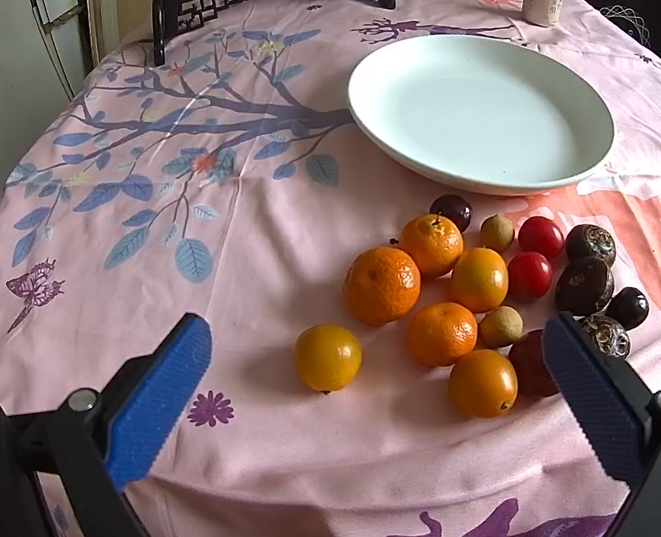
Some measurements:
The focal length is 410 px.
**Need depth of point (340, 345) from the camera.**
About 20.7 centimeters.

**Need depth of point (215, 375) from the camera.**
About 23.0 centimeters.

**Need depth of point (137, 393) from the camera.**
About 8.0 centimeters.

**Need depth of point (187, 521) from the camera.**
About 17.3 centimeters.

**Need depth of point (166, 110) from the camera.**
About 41.1 centimeters.

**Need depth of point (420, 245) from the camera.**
About 23.8 centimeters.

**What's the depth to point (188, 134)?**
About 37.7 centimeters.

